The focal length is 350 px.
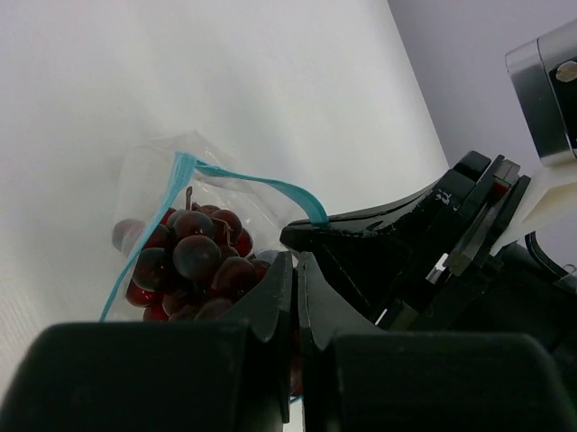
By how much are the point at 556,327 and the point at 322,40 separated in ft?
1.240

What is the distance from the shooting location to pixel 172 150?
0.924 feet

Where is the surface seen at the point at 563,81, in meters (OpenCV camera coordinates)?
(0.079, -0.039, 0.102)

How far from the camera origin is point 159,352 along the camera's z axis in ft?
0.107

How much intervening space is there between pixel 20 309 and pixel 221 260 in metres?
0.153

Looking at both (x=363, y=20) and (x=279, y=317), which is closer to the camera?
(x=279, y=317)

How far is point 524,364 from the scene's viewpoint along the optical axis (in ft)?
0.102

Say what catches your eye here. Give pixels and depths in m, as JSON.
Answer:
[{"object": "zip-top bag", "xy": [149, 175], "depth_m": 0.268}]

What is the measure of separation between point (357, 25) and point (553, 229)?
408 millimetres

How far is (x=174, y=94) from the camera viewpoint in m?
0.291

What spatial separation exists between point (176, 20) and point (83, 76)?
9.9cm

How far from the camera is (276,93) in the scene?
35.6 centimetres

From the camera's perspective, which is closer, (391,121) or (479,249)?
(479,249)

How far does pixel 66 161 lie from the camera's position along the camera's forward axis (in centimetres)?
23.9

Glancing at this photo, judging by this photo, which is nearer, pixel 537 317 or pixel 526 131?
pixel 537 317

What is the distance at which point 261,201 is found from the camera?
0.325 m

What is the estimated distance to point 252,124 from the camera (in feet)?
1.092

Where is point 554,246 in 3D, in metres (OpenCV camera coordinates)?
(0.393, 0.045, 0.524)
